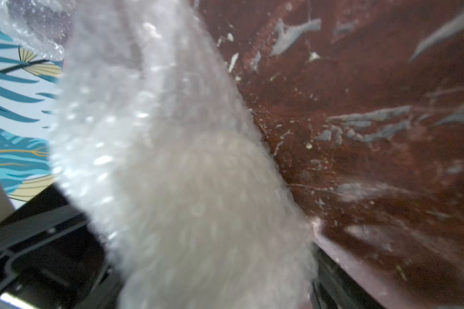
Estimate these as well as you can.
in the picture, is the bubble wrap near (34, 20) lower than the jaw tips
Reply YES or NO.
NO.

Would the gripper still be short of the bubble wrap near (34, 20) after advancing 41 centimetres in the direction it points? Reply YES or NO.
NO

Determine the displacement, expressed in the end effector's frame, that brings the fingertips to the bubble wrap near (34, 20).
10.8 inches left; 5.2 inches up; 9.2 inches forward.

